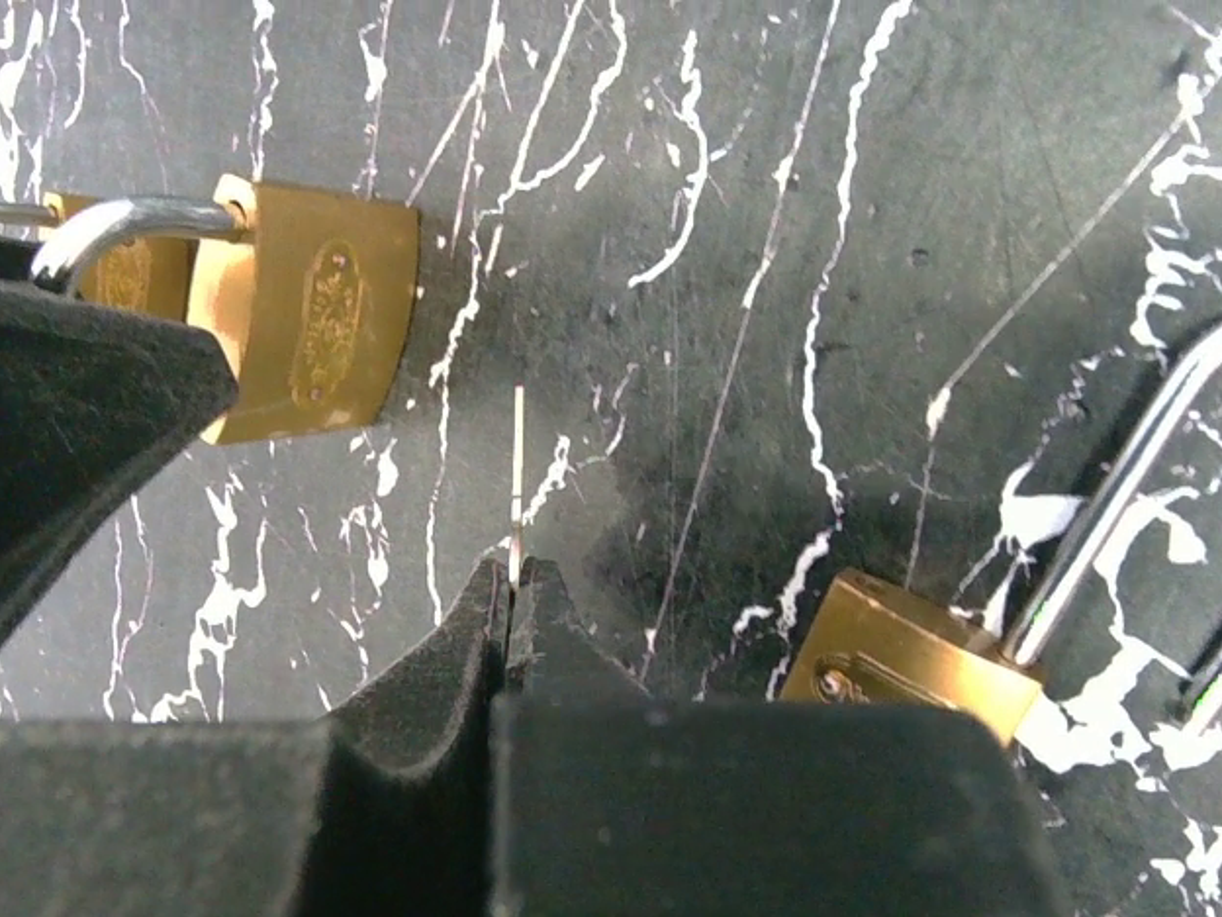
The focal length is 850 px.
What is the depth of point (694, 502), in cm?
14.5
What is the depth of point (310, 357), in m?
0.16
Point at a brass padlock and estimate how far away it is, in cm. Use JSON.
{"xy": [136, 283], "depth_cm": 20.5}
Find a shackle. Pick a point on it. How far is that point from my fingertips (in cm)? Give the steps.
Where the fingertips would meet: pixel (516, 579), depth ≈ 14.9 cm
Shackle: pixel (165, 216), depth ≈ 13.0 cm
Ahead = object depth - fingertip depth = 13.0 - 14.9 = -1.9 cm
Right of the fingertips ≈ -5.3 cm
Down from the fingertips ≈ -5.8 cm
Straight-line distance = √(ahead² + right² + down²) = √((-1.9)² + (-5.3)² + (-5.8)²) = 8.1 cm
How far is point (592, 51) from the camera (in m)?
0.14
